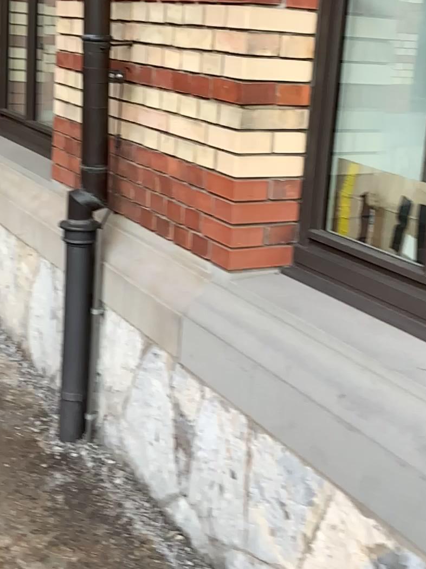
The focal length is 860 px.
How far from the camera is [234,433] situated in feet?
7.99

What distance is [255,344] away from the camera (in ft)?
7.64

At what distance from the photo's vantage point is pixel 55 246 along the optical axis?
145 inches

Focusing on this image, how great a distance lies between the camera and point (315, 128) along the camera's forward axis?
2532 mm

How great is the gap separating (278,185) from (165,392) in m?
0.75

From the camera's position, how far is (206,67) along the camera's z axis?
258 cm

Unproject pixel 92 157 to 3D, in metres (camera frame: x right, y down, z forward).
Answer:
(-0.43, -0.45, 3.02)

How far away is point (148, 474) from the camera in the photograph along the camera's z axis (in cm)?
291

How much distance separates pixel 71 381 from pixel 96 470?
0.35 metres

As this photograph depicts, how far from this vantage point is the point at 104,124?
309 centimetres

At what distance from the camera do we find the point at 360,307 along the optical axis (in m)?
2.36

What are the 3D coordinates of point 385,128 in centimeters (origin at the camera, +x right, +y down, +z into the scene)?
(57, -51, 279)

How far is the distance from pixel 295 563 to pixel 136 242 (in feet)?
4.13

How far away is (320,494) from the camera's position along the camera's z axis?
2.11 metres

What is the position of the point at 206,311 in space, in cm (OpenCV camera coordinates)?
(-2, 8, 256)
